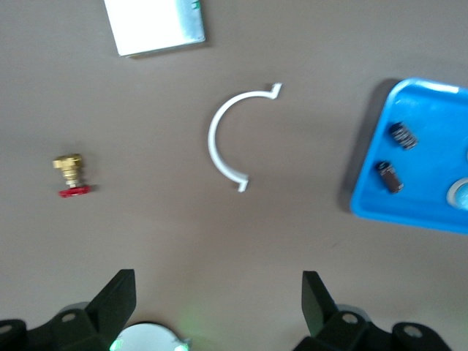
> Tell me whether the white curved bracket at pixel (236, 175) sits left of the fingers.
No
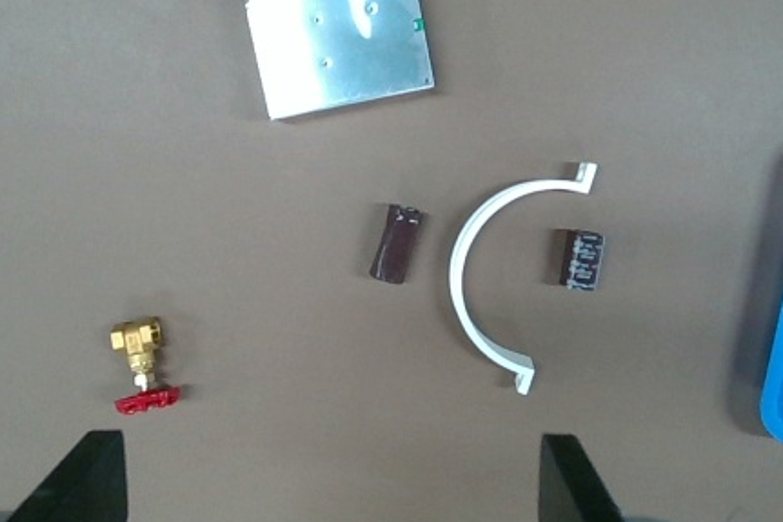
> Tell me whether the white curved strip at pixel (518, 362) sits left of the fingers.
No
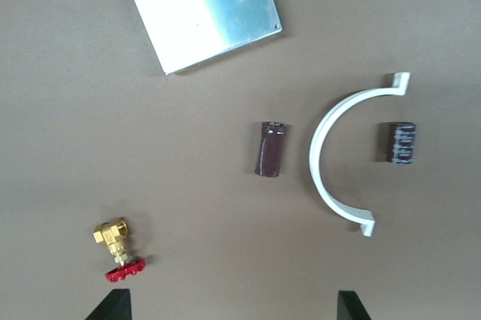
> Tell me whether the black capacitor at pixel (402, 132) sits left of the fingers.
No
